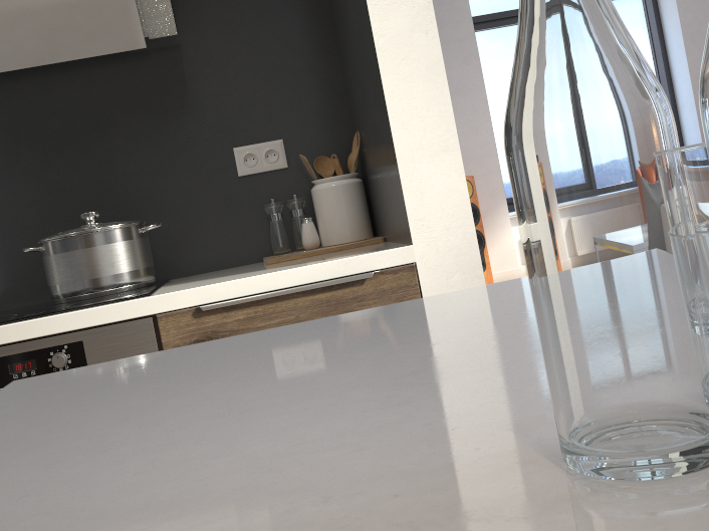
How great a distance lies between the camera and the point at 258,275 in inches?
78.7

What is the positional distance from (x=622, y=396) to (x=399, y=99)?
5.72ft

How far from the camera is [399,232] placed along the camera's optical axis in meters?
2.18

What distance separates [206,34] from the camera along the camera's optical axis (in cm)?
254

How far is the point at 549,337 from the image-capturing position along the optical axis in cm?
35

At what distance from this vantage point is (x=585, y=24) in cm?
33

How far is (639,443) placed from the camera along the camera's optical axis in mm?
329

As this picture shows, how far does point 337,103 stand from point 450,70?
5.68 metres

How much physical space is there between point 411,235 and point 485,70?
6.88 m

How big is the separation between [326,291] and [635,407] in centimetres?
170

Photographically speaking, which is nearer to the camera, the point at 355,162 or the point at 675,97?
the point at 355,162

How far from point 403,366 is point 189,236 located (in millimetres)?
2001

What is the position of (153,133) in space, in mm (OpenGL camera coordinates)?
(-581, 382, -2537)

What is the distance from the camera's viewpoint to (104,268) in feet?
7.36

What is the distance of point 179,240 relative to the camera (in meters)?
2.56

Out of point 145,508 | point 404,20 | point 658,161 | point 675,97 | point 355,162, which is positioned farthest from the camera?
point 675,97

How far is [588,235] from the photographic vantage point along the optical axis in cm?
33

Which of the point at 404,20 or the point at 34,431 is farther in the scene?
the point at 404,20

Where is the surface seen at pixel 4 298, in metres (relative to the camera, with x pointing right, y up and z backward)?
(-0.99, -0.09, -2.51)

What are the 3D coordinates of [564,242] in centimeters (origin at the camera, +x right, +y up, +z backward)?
(8, 1, -33)

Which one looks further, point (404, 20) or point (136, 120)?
point (136, 120)

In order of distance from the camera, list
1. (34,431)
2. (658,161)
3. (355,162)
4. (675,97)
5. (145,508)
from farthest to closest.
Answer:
(675,97) > (355,162) > (34,431) > (145,508) > (658,161)

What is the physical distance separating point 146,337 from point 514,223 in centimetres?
670
